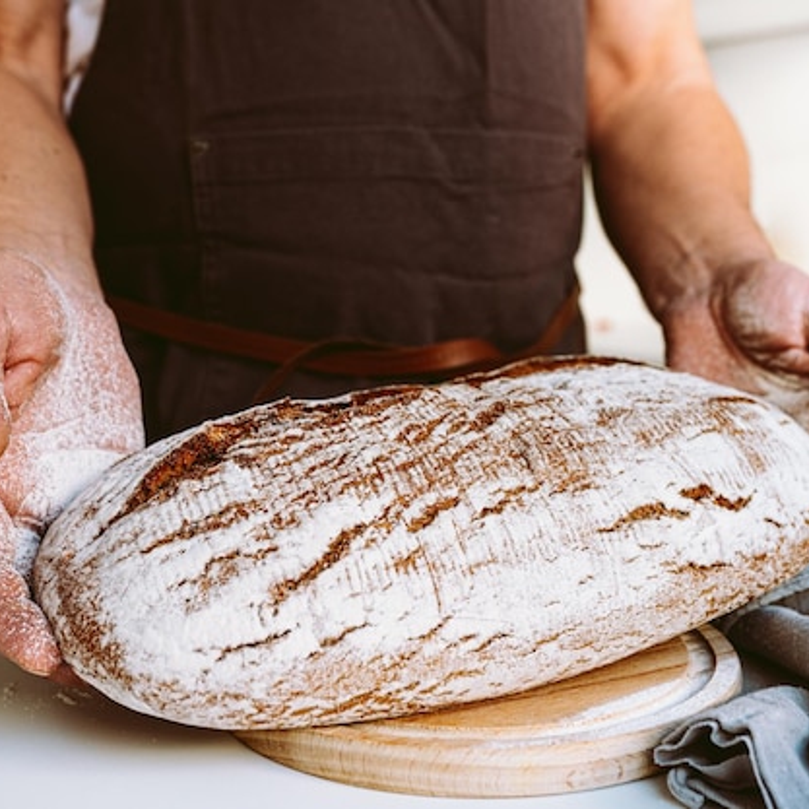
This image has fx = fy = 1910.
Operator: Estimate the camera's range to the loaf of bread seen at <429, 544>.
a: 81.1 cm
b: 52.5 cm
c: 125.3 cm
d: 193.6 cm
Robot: a: 81.1 cm
